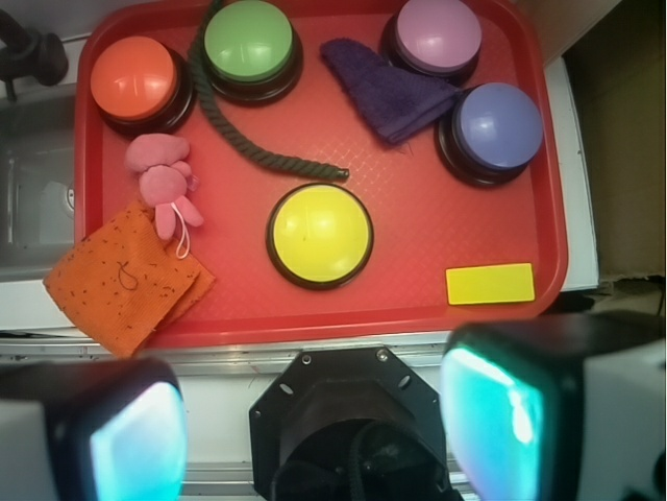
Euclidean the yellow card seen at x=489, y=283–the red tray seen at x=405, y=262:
71 mm
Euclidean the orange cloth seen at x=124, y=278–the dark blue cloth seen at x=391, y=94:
255 mm
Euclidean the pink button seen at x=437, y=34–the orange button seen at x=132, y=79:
247 mm
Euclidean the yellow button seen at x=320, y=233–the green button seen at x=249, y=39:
164 mm
